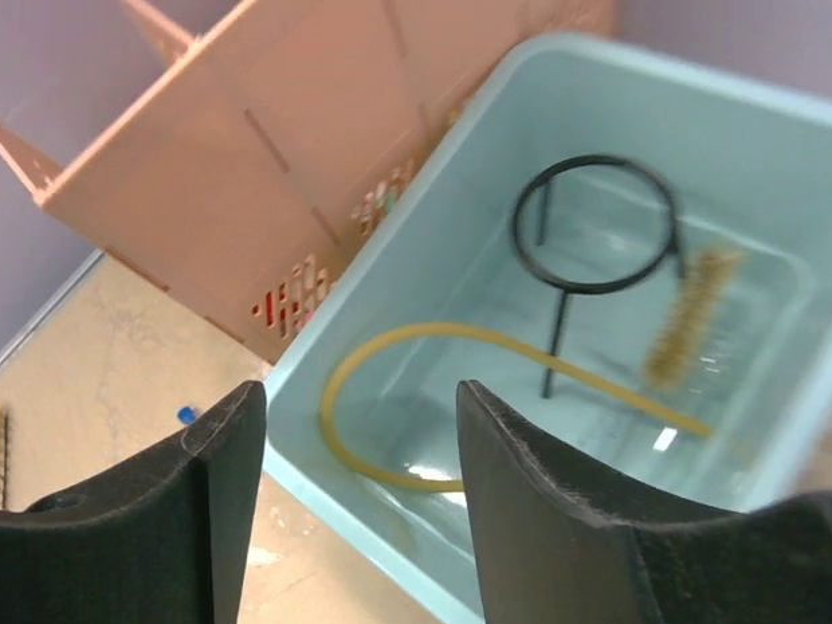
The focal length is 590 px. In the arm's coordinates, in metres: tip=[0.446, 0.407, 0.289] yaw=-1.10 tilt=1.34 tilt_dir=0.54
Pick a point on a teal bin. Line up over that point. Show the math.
Teal bin: pixel (788, 168)
Going straight down, the gripper lands at: (484, 519)
Gap right in the picture ≈ 0.181 m
Gap up in the picture ≈ 0.151 m
Picture right, in the arm's axes = (cos(yaw), sin(yaw)) = (cos(-1.10), sin(-1.10)) = (0.454, -0.891)
Picture up, in the arm's axes = (-sin(yaw), cos(yaw)) = (0.891, 0.454)
Move = gap right · picture right + gap up · picture up = 0.181 · (0.454, -0.891) + 0.151 · (0.891, 0.454) = (0.217, -0.093) m
New position = tip + move = (0.446, 0.407) + (0.217, -0.093) = (0.663, 0.314) m
Distance to move = √(0.217² + (-0.093)²) = 0.236 m
Lined up before moving (within 0.02 m)? 0.236 ≥ 0.02, so no
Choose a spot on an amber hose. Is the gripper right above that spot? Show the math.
Amber hose: pixel (479, 334)
Going straight down, the gripper lands at: (484, 519)
Gap right in the picture ≈ 0.011 m
Gap up in the picture ≈ 0.118 m
Picture right, in the arm's axes = (cos(yaw), sin(yaw)) = (cos(-1.10), sin(-1.10)) = (0.454, -0.891)
Picture up, in the arm's axes = (-sin(yaw), cos(yaw)) = (0.891, 0.454)
Move = gap right · picture right + gap up · picture up = 0.011 · (0.454, -0.891) + 0.118 · (0.891, 0.454) = (0.110, 0.044) m
New position = tip + move = (0.446, 0.407) + (0.110, 0.044) = (0.556, 0.451) m
Distance to move = √(0.110² + 0.044²) = 0.118 m
Lined up (within 0.02 m)? 0.118 ≥ 0.02, so no
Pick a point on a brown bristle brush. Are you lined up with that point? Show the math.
Brown bristle brush: pixel (674, 352)
Going straight down, the gripper lands at: (484, 519)
Gap right in the picture ≈ 0.124 m
Gap up in the picture ≈ 0.084 m
Picture right, in the arm's axes = (cos(yaw), sin(yaw)) = (cos(-1.10), sin(-1.10)) = (0.454, -0.891)
Picture up, in the arm's axes = (-sin(yaw), cos(yaw)) = (0.891, 0.454)
Move = gap right · picture right + gap up · picture up = 0.124 · (0.454, -0.891) + 0.084 · (0.891, 0.454) = (0.131, -0.072) m
New position = tip + move = (0.446, 0.407) + (0.131, -0.072) = (0.577, 0.335) m
Distance to move = √(0.131² + (-0.072)²) = 0.149 m
Lined up (within 0.02 m)? 0.149 ≥ 0.02, so no
